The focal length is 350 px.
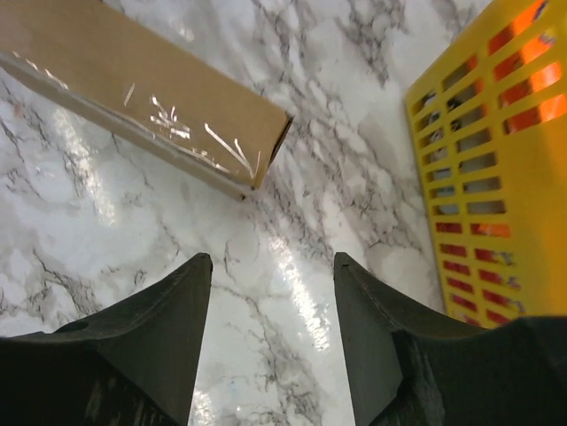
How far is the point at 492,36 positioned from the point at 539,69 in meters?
0.038

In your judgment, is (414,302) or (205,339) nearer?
(414,302)

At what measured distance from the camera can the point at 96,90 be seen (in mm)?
179

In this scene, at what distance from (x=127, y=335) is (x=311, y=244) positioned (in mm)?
234

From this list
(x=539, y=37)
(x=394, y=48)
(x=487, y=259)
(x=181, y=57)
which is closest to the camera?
(x=539, y=37)

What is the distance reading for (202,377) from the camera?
11.18 inches

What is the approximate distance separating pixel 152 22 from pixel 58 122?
0.108 m

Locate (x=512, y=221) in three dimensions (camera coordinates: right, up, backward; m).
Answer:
(0.132, -0.004, -0.201)

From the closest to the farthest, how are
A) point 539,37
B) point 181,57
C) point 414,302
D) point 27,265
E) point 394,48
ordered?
1. point 414,302
2. point 539,37
3. point 181,57
4. point 27,265
5. point 394,48

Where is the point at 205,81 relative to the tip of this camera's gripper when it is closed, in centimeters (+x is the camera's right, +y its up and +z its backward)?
(-3.8, 9.3, -4.2)

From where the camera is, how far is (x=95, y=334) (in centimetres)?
6.9

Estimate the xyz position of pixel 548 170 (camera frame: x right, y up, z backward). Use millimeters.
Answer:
(129, 22, -169)

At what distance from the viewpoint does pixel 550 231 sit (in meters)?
0.175

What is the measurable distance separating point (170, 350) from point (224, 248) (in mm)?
192

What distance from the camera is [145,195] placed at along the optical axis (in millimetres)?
276

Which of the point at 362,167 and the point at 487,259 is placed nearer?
the point at 487,259

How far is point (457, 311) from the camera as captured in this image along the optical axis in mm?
288

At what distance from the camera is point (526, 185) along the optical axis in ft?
0.606

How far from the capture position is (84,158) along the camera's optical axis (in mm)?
268

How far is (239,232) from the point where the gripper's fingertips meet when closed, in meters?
0.143

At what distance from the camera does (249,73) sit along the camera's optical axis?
11.39 inches

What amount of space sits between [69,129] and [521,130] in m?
0.304

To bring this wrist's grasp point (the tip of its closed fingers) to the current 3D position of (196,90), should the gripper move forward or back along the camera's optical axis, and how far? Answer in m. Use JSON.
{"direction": "forward", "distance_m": 0.040}

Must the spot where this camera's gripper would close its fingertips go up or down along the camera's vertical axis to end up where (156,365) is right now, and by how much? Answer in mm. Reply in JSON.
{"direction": "down", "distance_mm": 18}

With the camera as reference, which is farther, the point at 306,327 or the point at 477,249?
the point at 306,327

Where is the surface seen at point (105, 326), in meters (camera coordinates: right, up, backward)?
(-0.039, -0.024, -0.076)

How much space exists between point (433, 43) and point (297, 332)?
0.288 m
